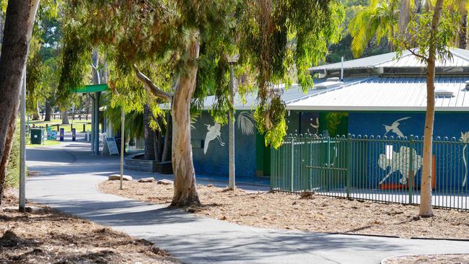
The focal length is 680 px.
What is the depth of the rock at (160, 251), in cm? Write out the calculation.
Edges: (150, 247), (168, 255)
True size ≈ 28.2 cm
Size in pixels = √((168 − 150)² + (255 − 247)²) = 20 px
Distance from the camera = focal length × true size ÷ size in pixels = 680 × 28.2 ÷ 20 = 958.8 cm
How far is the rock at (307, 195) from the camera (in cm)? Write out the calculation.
Edges: (300, 195), (314, 195)
True size ≈ 37.3 cm
Size in pixels = 314 − 300 = 14 px
Distance from the camera = focal length × true size ÷ size in pixels = 680 × 37.3 ÷ 14 = 1811.7 cm
